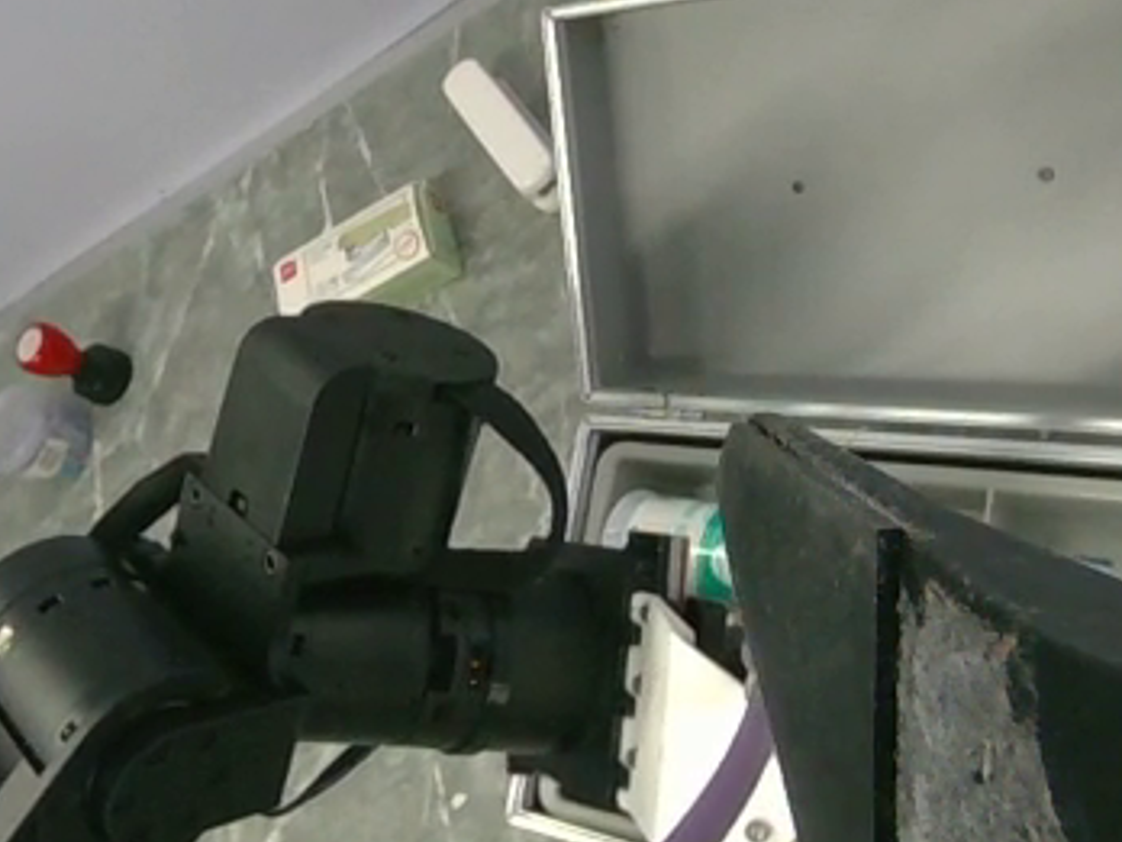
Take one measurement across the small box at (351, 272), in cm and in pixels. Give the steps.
Actual span ~ 11.5 cm
Edges: (279, 308), (446, 225)
Span in pixels = sqrt((446 - 279)**2 + (308 - 225)**2) = 186 px
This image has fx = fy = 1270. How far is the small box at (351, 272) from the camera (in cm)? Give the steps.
Distance from the camera = focal length * actual span / span in pixels = 1270 * 11.5 / 186 = 78.5 cm
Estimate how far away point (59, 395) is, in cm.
89.0
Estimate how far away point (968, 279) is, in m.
0.447
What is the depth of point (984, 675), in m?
0.088
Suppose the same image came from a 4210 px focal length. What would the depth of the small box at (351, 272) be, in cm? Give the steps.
Distance from the camera = focal length * actual span / span in pixels = 4210 * 11.5 / 186 = 260.3 cm
